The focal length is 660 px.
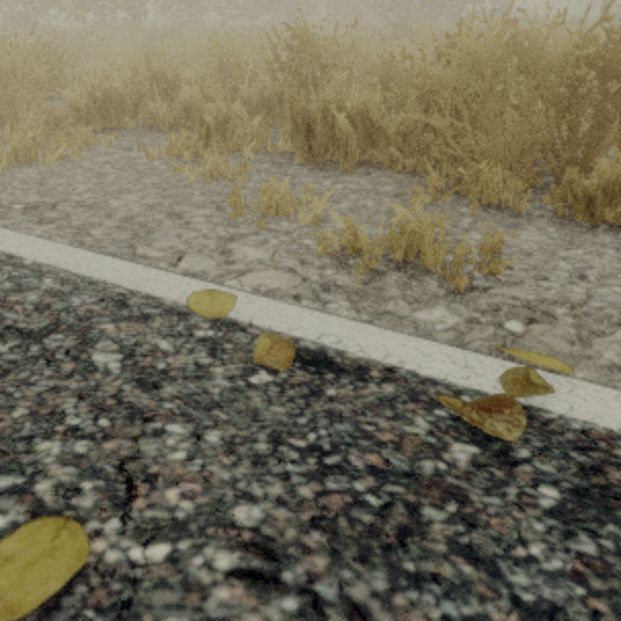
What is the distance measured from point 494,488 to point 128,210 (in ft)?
6.89

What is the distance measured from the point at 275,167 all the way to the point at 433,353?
7.47ft

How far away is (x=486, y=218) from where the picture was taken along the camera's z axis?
105 inches

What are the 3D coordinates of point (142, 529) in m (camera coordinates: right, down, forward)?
(-0.21, 0.26, 0.86)

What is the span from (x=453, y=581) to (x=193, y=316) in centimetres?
81

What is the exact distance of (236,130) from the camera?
146 inches

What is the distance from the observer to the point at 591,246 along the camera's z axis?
2391 millimetres

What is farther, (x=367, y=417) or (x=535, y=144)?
(x=535, y=144)

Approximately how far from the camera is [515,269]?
7.17ft

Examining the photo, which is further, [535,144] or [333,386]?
[535,144]

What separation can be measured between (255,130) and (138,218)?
4.58 feet

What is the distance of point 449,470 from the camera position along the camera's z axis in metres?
1.02

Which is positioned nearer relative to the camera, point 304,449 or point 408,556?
point 408,556

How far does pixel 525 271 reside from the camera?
2173 mm

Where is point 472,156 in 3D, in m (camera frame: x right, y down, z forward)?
(0.79, -0.77, 3.19)

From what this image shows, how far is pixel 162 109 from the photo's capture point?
14.2ft

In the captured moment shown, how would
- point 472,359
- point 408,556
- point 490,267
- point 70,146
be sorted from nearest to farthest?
point 408,556, point 472,359, point 490,267, point 70,146

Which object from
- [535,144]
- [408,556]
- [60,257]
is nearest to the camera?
[408,556]

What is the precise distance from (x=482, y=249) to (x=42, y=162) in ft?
8.33

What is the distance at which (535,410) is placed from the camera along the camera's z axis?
3.89ft

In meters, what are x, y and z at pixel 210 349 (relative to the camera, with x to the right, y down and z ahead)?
(-0.20, 0.07, 1.32)

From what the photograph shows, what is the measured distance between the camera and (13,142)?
11.2 feet

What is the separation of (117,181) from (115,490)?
8.09 feet
